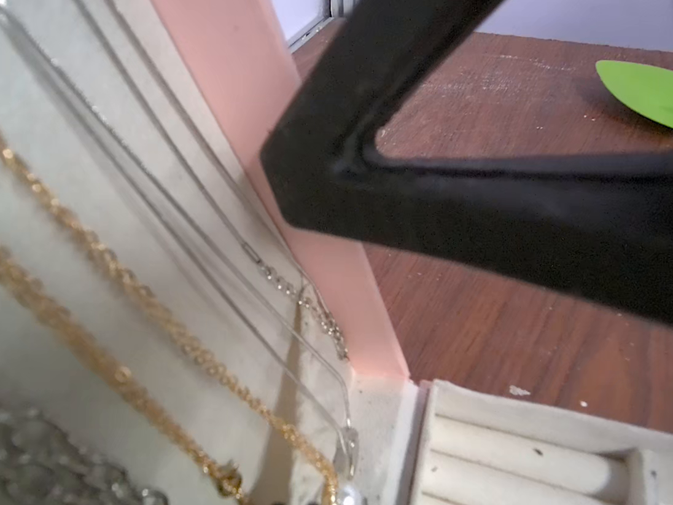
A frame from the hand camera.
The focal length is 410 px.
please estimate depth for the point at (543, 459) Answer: 18.2 cm
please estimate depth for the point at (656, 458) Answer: 17.3 cm
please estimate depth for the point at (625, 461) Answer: 17.9 cm
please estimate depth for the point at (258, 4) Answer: 8.1 cm
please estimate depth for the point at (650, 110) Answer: 35.5 cm
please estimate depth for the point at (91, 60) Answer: 7.1 cm
